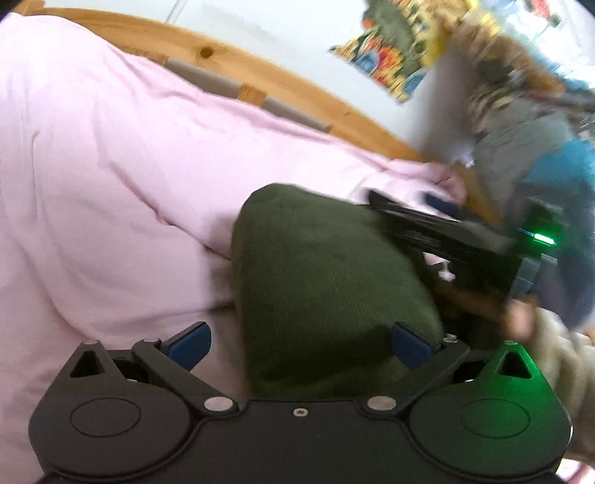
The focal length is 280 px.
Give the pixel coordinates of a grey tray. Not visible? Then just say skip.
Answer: skip
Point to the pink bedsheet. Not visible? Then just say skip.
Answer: [104, 179]
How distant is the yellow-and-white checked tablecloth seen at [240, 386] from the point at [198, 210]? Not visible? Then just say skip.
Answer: skip
